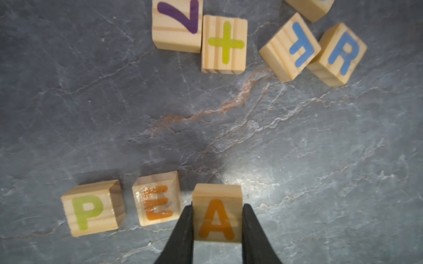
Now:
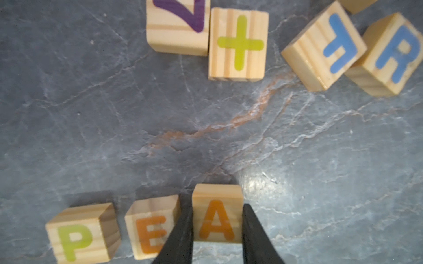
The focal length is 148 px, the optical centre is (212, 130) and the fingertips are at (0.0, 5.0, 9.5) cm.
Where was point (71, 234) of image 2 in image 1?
[84, 204]
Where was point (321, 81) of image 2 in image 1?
[289, 74]
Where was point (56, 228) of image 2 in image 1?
[71, 199]
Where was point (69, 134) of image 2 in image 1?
[80, 119]
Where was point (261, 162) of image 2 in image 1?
[245, 141]
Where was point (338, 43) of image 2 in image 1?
[300, 44]
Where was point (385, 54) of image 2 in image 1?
[335, 53]
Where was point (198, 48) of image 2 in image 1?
[193, 46]
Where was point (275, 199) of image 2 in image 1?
[258, 172]
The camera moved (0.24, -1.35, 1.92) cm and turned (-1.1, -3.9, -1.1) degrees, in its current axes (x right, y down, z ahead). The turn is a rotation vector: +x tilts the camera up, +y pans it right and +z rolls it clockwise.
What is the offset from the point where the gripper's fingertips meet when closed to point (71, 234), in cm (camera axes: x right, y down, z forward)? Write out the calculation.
Match in image 1: (84, 204)
Lens distortion: small
Corrected for the turn = (84, 204) rotated by (1.1, 3.9, 1.1) degrees = (100, 194)
Disparity in y = 194 - 234 = -40 px
Pixels from centre = 194 - 130 = 64 px
Depth = (focal length · move down - pixels from centre · move ahead) / disparity = (148 · (-1.35) - 64 · 1.92) / (-40) = (-199.8 - 122.88) / (-40) = -322.68 / (-40) = 8.1 cm
Right of the camera ≈ -7.7 cm
Down from the camera ≈ 5.3 cm
From the fingertips = (right, down, depth) - fingertips = (-7.7, 5.3, 8.1) - (0.0, 5.0, 9.5) = (-7.7, 0.3, -1.4) cm
Would closing now pinch that exact spot? no
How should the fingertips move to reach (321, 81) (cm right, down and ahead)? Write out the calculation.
Match in image 1: (289, 74)
Lens distortion: small
Corrected for the turn = (289, 74) rotated by (1.1, 3.9, 1.1) degrees = (304, 70)
Disparity in x = 304 - 321 = -17 px
Pixels from centre = 304 - 212 = 92 px
Depth = (focal length · move right - pixels from centre · move ahead) / disparity = (148 · 0.24 - 92 · 1.92) / (-17) = (35.52 - 176.64) / (-17) = -141.12 / (-17) = 8.3 cm
Right of the camera ≈ 6.2 cm
Down from the camera ≈ -2.6 cm
From the fingertips = (right, down, depth) - fingertips = (6.2, -2.6, 8.3) - (0.0, 5.0, 9.5) = (6.2, -7.6, -1.2) cm
Would closing now pinch that exact spot? no
